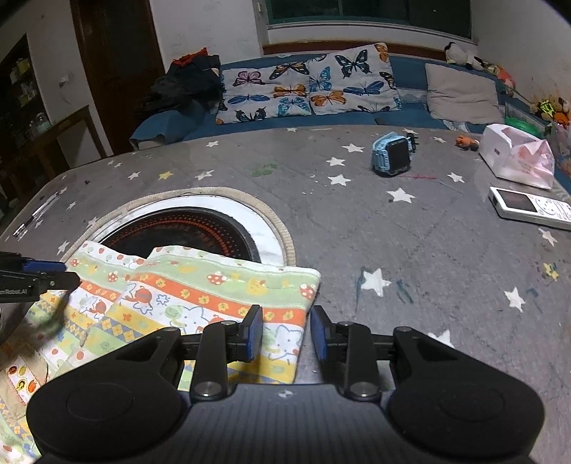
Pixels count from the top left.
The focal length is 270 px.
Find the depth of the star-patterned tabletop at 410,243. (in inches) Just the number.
8.3
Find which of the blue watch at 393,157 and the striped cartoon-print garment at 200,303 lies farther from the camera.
blue watch
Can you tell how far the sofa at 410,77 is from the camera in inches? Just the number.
54.4
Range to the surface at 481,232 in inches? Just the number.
8.1
